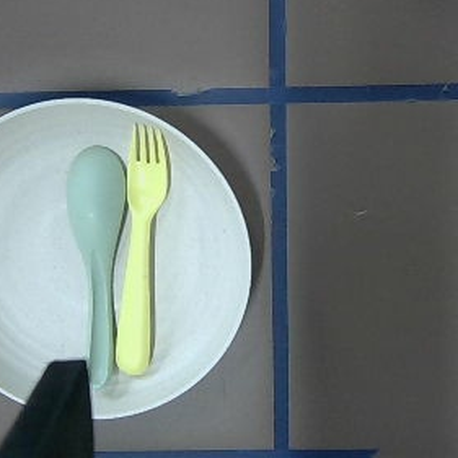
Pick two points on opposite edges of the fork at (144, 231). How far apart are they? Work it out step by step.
Actual size ≈ 15.4 cm
Opposite edges: (135, 373), (151, 128)
Apparent size = sqrt((151 - 135)^2 + (373 - 128)^2) = 246 px
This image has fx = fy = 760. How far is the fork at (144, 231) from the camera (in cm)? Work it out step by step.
Depth = focal length * actual size / apparent size = 760 * 15.4 / 246 = 47.6 cm
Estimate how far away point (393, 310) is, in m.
0.483
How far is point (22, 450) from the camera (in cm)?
11.1
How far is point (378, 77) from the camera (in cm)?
45.5
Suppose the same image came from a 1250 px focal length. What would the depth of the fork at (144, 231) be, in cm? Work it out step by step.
Depth = focal length * actual size / apparent size = 1250 * 15.4 / 246 = 78.3 cm
